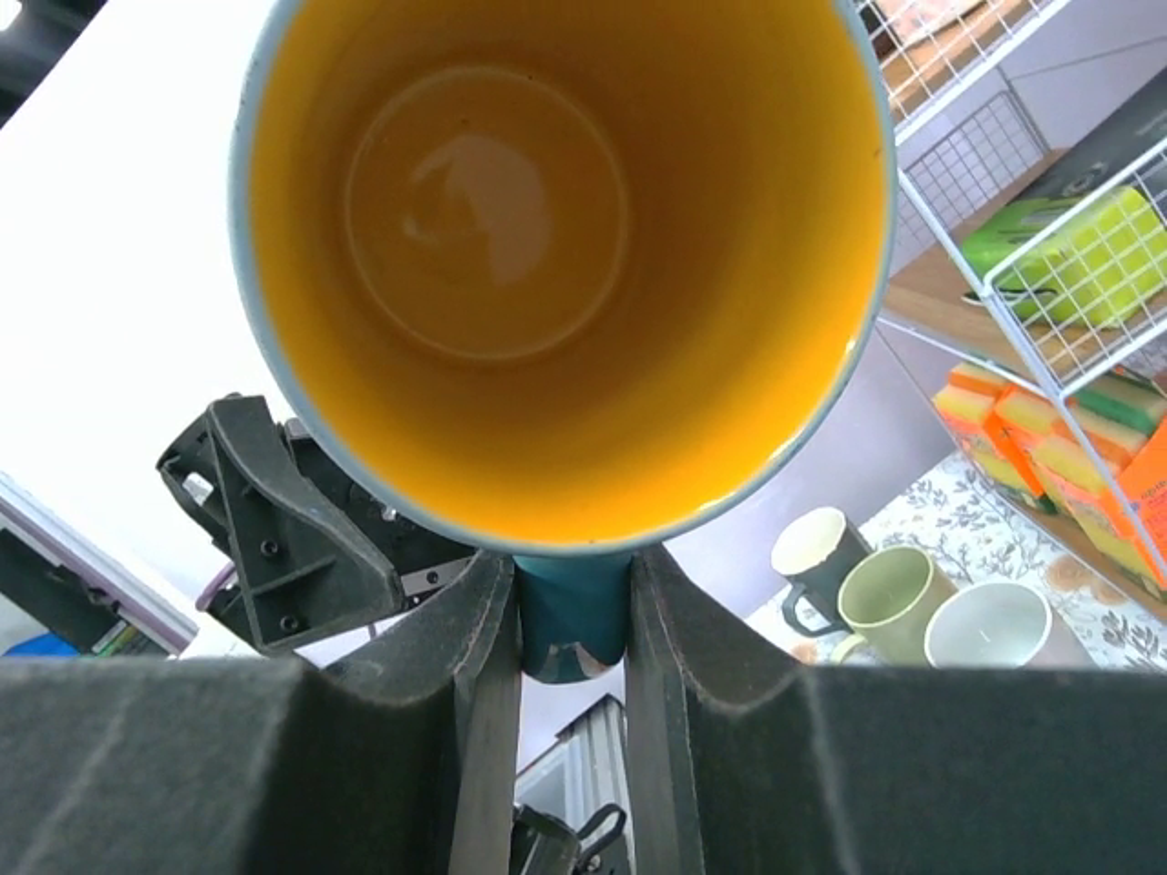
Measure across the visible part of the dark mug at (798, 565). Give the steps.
Physical size ≈ 7.2 cm
Edge pixels: (772, 558), (843, 579)
Size in pixels = sqrt((843 - 772)^2 + (579 - 558)^2) = 74 px
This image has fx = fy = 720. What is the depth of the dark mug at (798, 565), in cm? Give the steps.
Distance = focal length * physical size / size in pixels = 720 * 7.2 / 74 = 70.1 cm
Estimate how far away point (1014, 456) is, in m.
0.596
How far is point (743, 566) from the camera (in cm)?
88.6
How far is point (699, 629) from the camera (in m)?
0.088
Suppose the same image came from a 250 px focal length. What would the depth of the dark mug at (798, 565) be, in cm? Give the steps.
Distance = focal length * physical size / size in pixels = 250 * 7.2 / 74 = 24.3 cm
